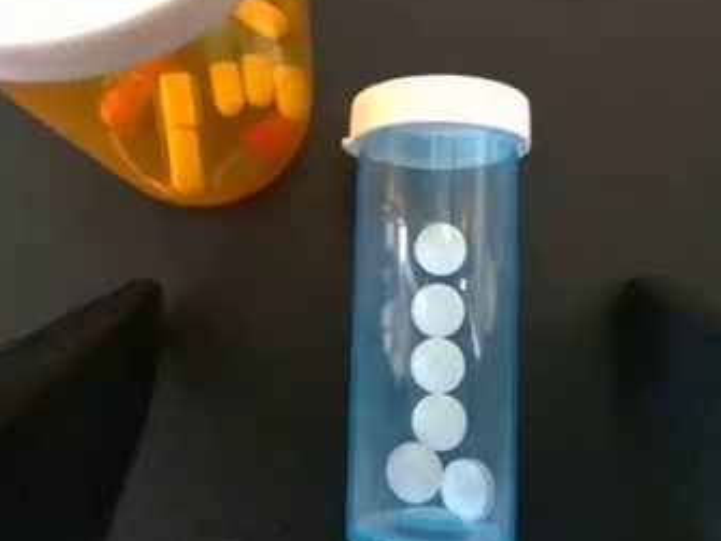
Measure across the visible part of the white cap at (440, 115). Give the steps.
Actual size ~ 2.3 cm
Edges: (351, 115), (528, 115)
Size in pixels = 528 - 351 = 177 px
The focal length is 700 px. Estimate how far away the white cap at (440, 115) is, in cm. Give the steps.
Distance from the camera = focal length * actual size / size in pixels = 700 * 2.3 / 177 = 9.1 cm
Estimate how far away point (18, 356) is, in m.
0.077
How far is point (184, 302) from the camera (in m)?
0.110
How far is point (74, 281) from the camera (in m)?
0.111
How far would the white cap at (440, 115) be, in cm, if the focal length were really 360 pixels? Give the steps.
Distance from the camera = focal length * actual size / size in pixels = 360 * 2.3 / 177 = 4.7 cm
